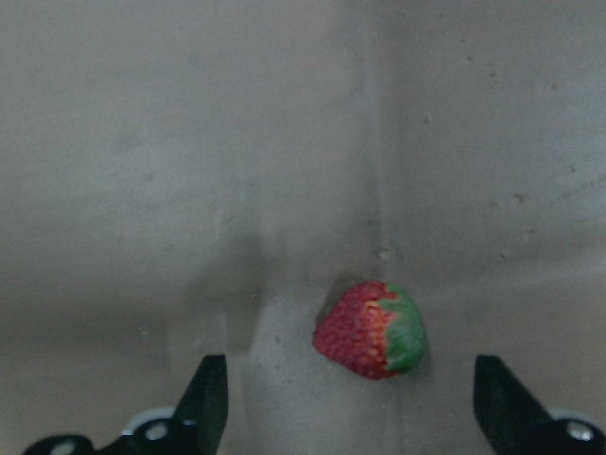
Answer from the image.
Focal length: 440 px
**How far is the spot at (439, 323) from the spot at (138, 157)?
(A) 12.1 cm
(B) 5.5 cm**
(A) 12.1 cm

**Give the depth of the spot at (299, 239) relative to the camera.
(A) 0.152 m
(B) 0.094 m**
(A) 0.152 m

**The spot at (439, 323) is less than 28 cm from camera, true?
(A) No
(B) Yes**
(B) Yes

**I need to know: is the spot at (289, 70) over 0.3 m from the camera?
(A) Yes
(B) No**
(B) No

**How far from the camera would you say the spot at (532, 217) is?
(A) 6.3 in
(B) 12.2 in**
(A) 6.3 in

